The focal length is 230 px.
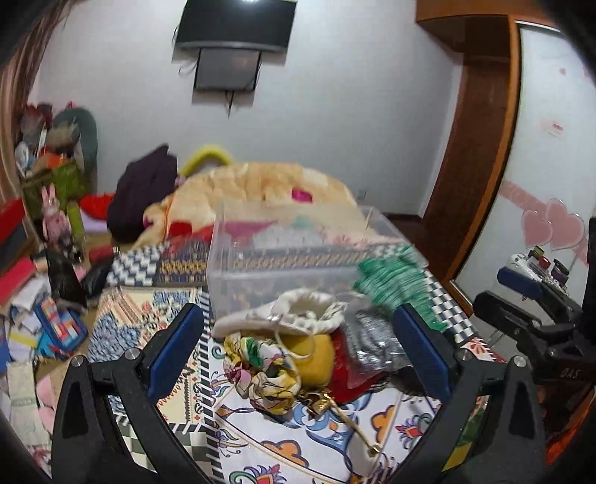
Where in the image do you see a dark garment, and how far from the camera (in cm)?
(145,186), 68.1 cm

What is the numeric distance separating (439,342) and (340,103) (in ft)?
5.838

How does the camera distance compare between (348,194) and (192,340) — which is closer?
(192,340)

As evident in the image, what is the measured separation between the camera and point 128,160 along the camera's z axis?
1.219 meters

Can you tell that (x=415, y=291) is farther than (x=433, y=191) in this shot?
No

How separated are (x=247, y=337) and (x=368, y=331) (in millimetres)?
110

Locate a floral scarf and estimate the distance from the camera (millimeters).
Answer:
(261, 376), 146 millimeters

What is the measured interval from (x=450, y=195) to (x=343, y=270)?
2.280 metres

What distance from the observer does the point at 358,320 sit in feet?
0.703

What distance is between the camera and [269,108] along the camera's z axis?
1372 mm

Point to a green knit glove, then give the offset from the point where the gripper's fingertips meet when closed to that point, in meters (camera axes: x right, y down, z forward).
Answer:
[395,276], offset (0.099, 0.002, 0.086)

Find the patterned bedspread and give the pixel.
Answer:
(298, 447)

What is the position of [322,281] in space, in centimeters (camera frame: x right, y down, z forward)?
(2.4, 4.1, 22.9)

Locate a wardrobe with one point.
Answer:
[540, 149]

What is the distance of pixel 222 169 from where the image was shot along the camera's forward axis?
0.840m

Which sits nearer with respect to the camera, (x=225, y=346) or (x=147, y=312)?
(x=225, y=346)

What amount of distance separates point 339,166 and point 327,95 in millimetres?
594

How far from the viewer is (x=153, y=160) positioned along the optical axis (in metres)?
0.775

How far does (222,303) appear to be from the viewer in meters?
0.218

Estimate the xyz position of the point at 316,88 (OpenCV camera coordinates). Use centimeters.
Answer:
(12.5, -107.8, 136.9)

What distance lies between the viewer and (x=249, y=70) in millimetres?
1124

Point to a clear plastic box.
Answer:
[283,257]

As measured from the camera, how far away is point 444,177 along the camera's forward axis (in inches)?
76.98
